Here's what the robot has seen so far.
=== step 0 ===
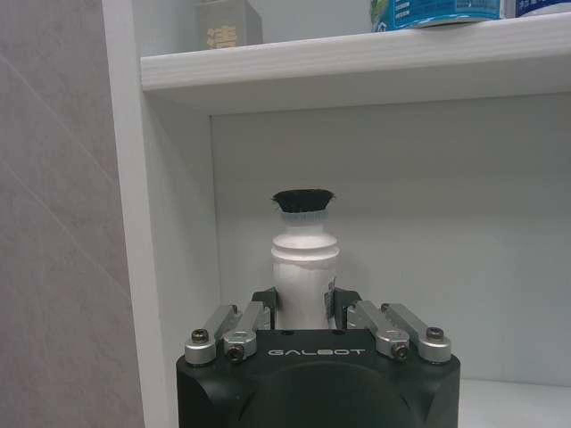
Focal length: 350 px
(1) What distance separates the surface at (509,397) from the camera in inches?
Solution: Around 9.7 in.
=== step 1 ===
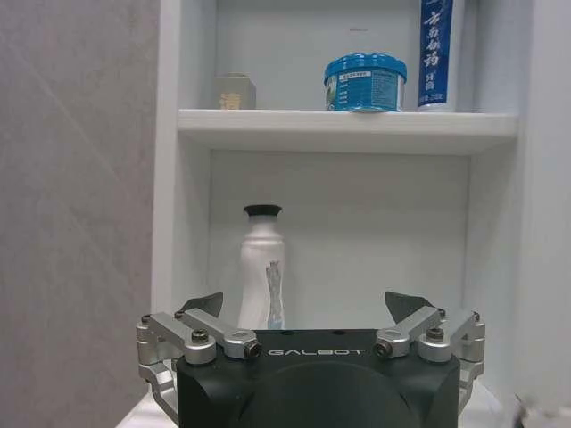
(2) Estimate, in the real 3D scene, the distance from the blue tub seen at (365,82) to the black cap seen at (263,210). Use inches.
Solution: Looks like 5.2 in.
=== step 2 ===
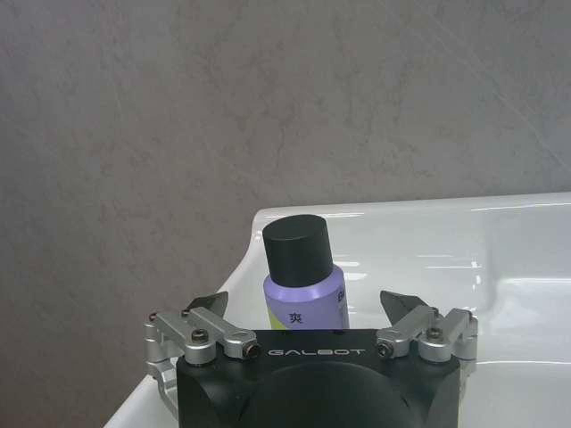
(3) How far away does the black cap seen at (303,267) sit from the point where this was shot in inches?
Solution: Somewhere near 6.7 in.
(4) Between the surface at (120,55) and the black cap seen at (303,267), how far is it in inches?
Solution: About 12.6 in, straight-line.
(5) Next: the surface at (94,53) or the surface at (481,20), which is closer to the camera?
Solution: That would be the surface at (481,20).
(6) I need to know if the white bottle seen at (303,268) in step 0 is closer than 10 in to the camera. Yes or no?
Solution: yes
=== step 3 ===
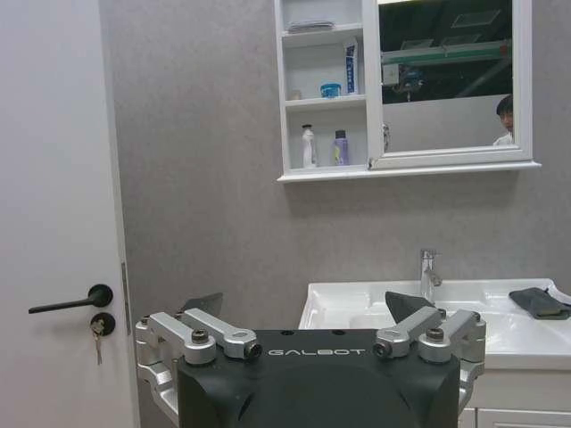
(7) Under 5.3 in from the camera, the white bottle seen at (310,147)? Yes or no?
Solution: no
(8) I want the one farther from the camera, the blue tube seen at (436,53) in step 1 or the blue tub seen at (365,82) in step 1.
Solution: It would be the blue tube.
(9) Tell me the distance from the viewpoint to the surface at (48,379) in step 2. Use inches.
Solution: Around 27.3 in.
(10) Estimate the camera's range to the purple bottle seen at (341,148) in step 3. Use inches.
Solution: It's roughly 11.4 in from the lens.
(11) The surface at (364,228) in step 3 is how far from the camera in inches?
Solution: Close to 11.8 in.
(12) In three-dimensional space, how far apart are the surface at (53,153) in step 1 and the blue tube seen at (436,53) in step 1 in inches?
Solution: It's about 16.9 in.
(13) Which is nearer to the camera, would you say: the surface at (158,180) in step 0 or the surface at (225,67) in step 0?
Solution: It's the surface at (225,67) in step 0.
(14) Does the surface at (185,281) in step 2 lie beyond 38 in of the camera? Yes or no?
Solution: no
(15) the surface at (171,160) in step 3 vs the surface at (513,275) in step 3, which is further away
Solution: That would be the surface at (171,160) in step 3.
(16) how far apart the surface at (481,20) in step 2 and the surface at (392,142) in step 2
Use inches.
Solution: About 4.3 in.
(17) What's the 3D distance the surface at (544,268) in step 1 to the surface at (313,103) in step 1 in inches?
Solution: roughly 9.6 in
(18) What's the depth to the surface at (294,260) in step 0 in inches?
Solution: It's 7.4 in away.
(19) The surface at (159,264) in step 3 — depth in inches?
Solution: It's roughly 13.0 in from the lens.
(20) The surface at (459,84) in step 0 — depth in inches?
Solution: 7.6 in, roughly.
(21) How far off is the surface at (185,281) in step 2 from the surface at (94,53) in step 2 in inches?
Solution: They're about 11.1 in apart.
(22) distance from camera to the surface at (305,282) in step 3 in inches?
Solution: Estimated at 12.0 in.
